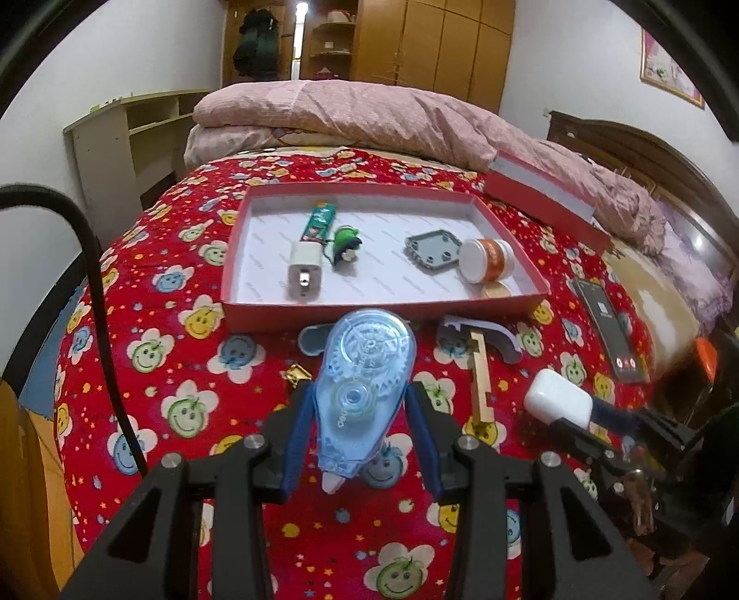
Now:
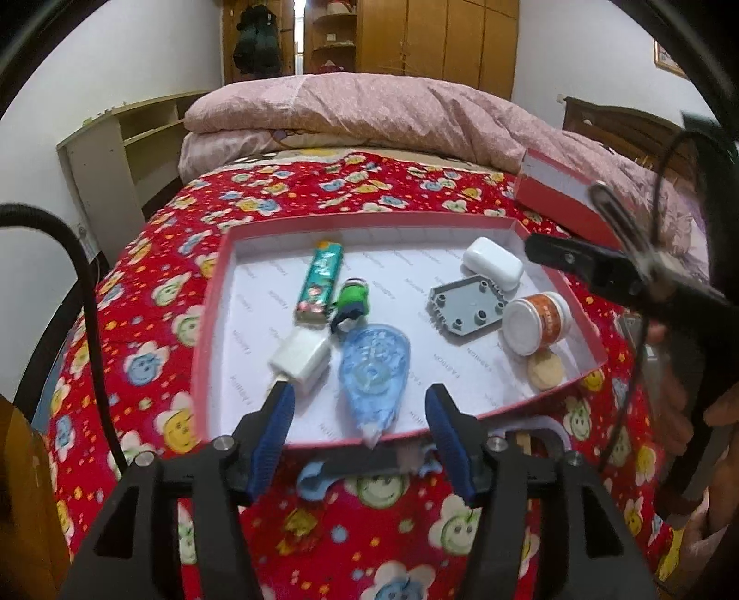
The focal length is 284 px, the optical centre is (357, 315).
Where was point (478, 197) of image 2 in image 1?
[450, 188]
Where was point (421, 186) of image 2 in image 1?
[401, 177]
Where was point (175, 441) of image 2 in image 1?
[194, 331]
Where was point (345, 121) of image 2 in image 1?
[339, 123]
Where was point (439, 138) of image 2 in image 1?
[421, 142]
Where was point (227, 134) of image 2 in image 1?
[231, 128]
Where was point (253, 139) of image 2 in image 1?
[255, 135]
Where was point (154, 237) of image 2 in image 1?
[172, 202]
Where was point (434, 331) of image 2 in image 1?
[404, 262]
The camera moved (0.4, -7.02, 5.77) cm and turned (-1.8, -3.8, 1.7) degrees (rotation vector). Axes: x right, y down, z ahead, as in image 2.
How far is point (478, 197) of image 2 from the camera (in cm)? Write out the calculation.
In image 1: (450, 188)
Lens distortion: too large to triangulate
Depth ≈ 40.1 cm
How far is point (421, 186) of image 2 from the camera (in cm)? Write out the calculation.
In image 1: (401, 177)
Lens distortion: too large to triangulate
Depth ≈ 39.4 cm
